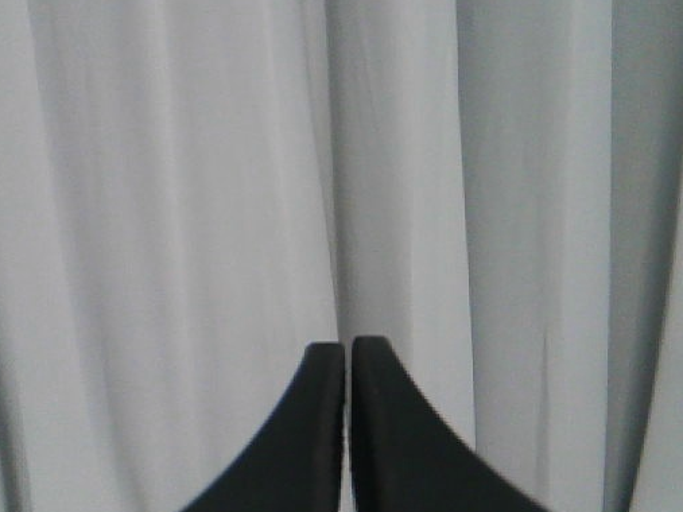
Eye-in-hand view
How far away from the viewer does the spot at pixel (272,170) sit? 49.9 centimetres
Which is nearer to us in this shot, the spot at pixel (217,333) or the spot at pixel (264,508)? the spot at pixel (264,508)
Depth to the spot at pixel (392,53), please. 47.2 centimetres
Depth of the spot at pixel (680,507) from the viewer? 60.8 centimetres
